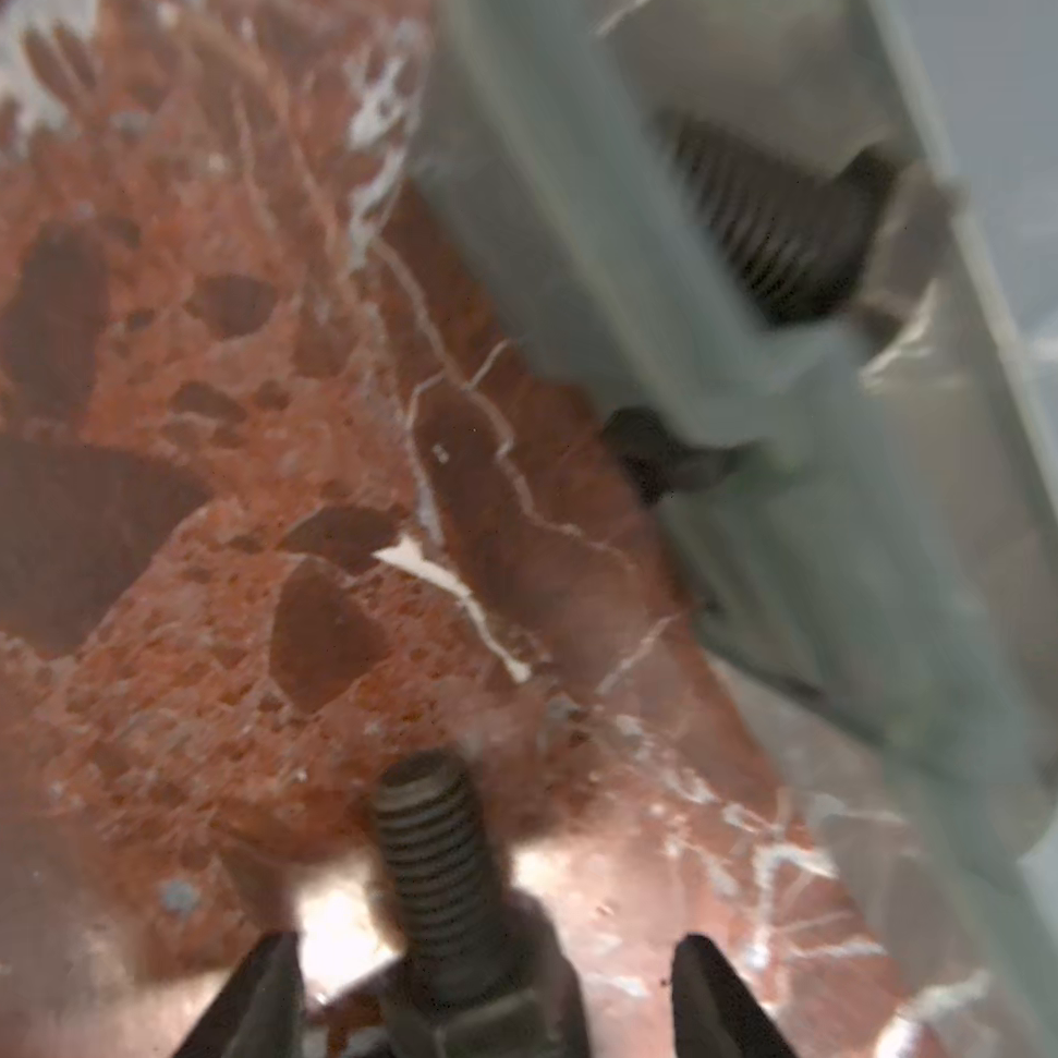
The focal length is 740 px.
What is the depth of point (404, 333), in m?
0.089
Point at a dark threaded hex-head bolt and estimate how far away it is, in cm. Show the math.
Pixel: (452, 912)
Edges: (391, 892), (499, 865)
Apparent size = sqrt((499 - 391)^2 + (892 - 865)^2) = 111 px
Physical size ≈ 1.4 cm
Distance = focal length * physical size / apparent size = 740 * 1.4 / 111 = 9.3 cm
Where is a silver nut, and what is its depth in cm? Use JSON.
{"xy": [467, 1044], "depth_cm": 8.7}
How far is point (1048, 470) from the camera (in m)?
0.114
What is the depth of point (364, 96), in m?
0.083
